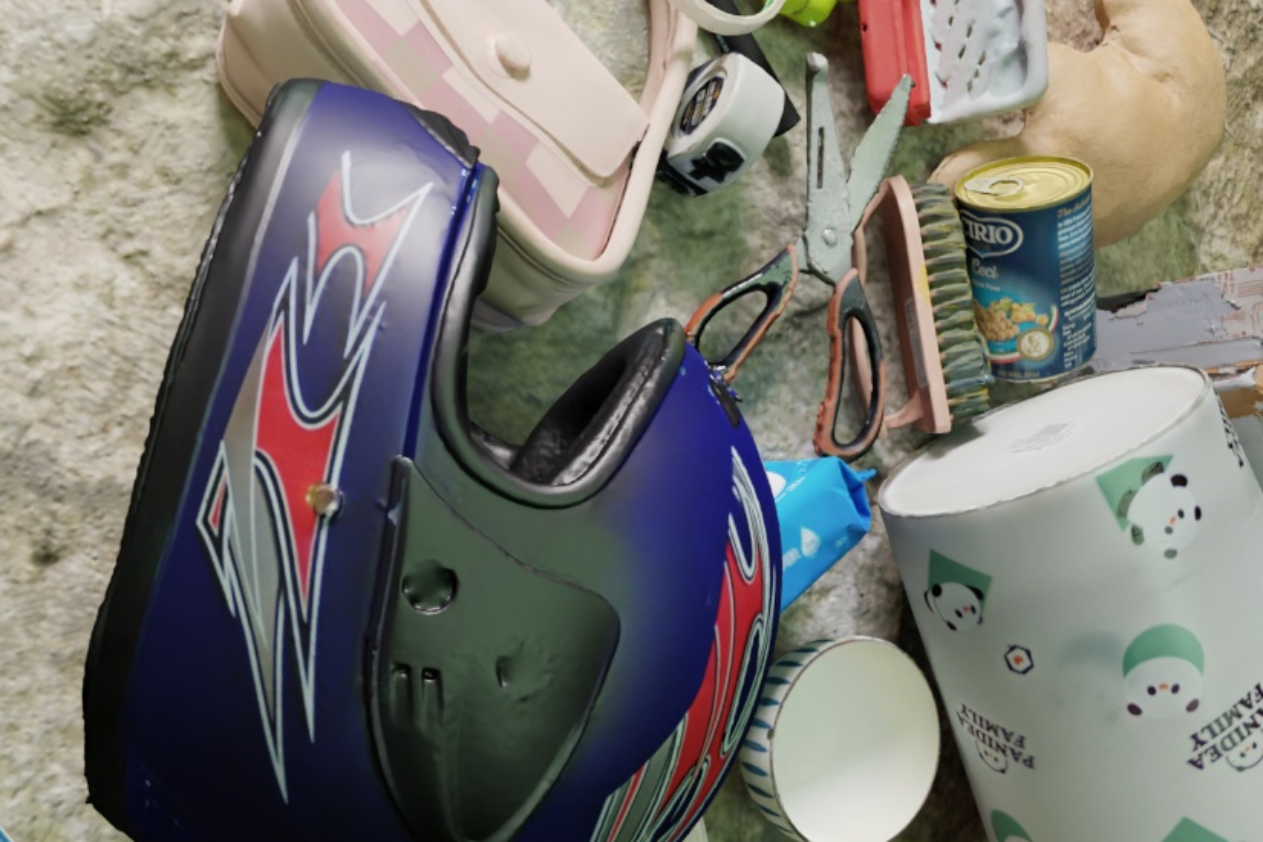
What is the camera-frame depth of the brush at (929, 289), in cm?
79.6
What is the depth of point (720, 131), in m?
0.70
